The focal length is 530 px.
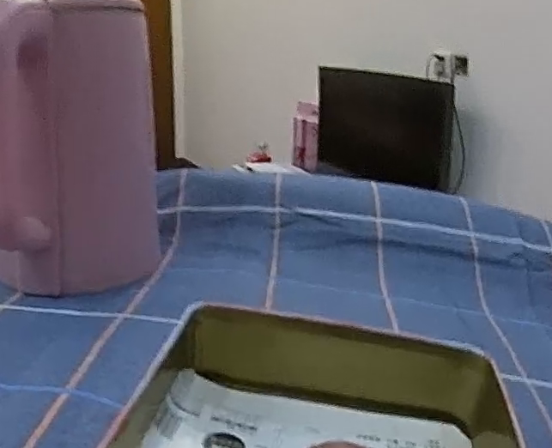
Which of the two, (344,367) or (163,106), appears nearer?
(344,367)

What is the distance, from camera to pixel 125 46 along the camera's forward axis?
0.347 metres

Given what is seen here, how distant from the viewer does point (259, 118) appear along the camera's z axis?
3.234 meters

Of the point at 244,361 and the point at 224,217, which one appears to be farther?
the point at 224,217

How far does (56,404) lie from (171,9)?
4505mm

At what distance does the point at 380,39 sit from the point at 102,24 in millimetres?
1992

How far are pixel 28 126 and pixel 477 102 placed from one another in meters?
1.664

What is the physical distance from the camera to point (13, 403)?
219 mm

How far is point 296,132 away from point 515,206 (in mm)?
1217

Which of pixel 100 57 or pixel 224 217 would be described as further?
pixel 224 217

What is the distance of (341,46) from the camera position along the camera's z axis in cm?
238.4

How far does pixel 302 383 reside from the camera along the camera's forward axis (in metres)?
0.256

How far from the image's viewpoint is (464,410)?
24.0 centimetres

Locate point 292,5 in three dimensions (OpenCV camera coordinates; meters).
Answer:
(0.164, -1.189, 2.701)

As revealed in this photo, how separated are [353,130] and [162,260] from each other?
1758mm

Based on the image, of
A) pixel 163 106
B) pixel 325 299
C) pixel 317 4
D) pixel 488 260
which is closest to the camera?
pixel 325 299

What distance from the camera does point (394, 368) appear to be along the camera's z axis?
0.245m

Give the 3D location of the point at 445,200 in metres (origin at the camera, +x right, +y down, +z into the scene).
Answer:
(0.162, -0.030, 0.486)

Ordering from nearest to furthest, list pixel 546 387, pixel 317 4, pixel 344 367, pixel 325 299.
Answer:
pixel 344 367
pixel 546 387
pixel 325 299
pixel 317 4

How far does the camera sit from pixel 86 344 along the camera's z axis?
28.4 cm

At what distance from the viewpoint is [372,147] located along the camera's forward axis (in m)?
1.998

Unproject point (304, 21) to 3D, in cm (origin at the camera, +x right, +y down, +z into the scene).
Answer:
(20.9, -105.7, 261.8)

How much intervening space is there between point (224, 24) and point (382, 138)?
2032 mm
